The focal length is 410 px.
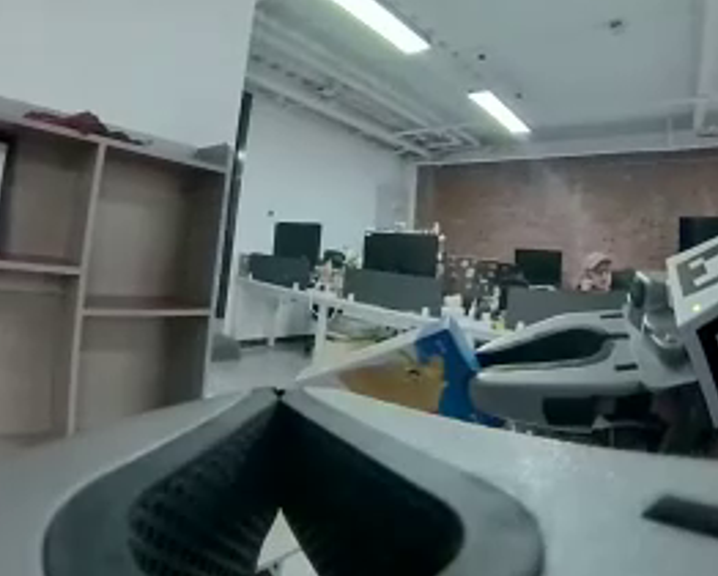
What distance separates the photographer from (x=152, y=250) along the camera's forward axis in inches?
29.53

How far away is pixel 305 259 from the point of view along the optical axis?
318.8cm

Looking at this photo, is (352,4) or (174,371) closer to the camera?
(174,371)

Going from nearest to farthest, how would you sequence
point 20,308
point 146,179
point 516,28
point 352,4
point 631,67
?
point 20,308 < point 146,179 < point 352,4 < point 516,28 < point 631,67

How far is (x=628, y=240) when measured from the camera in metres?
4.255

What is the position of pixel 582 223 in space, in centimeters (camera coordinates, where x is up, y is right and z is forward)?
(62.6, 249.9, 448.5)

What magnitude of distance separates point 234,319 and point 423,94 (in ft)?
9.242

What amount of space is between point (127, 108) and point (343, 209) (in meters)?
3.905

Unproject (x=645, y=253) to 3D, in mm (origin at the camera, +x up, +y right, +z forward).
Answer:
(240, 3060, 4185)

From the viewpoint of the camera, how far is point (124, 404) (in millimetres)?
759

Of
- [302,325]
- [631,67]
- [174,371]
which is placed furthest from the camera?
[302,325]

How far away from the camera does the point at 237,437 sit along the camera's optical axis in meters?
0.095

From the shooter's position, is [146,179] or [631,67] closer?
[146,179]

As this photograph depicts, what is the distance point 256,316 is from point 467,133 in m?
3.094

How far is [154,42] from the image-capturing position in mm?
663

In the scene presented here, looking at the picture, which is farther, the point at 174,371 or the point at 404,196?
the point at 404,196

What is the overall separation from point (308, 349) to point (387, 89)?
2664 mm

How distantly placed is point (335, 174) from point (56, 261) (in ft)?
13.099

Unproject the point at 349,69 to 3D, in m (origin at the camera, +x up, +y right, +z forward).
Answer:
(1.826, -0.026, 3.192)

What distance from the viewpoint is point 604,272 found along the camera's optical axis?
9.121 ft

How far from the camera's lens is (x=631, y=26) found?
2374 mm

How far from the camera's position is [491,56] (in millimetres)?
3060

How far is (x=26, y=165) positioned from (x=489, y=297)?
261.7cm
